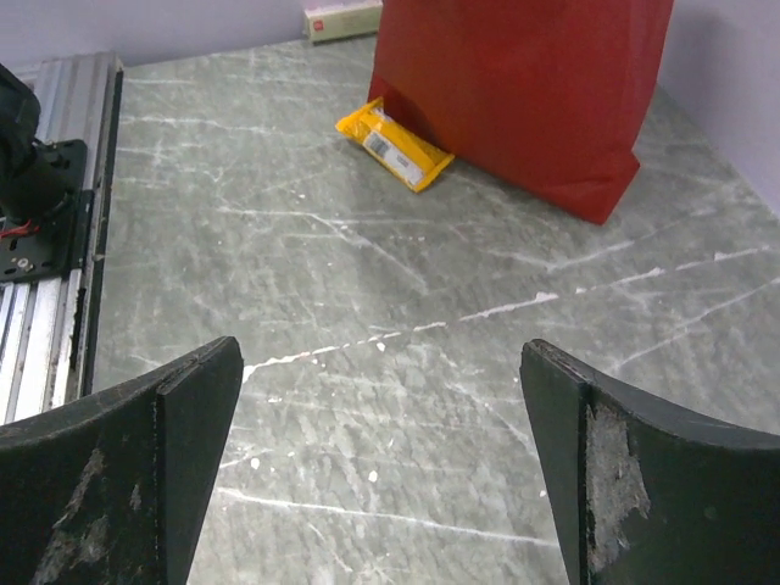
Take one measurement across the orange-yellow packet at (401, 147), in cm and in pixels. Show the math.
Physical size ≈ 12.5 cm
Opposite edges: (356, 111), (437, 176)
Apparent size = √((437 - 356)² + (176 - 111)²) = 104 px
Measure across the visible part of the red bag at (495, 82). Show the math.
Physical size ≈ 27.7 cm
Opposite edges: (376, 57), (645, 114)
Apparent size = √((645 - 376)² + (114 - 57)²) = 275 px
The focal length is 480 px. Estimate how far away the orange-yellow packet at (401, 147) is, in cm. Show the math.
Depth = focal length · physical size / apparent size = 480 · 12.5 / 104 = 57.7 cm
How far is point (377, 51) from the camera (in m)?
0.51
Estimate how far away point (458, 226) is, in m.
0.51
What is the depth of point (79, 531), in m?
0.07
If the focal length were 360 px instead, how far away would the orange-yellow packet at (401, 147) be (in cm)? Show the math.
Depth = focal length · physical size / apparent size = 360 · 12.5 / 104 = 43.3 cm
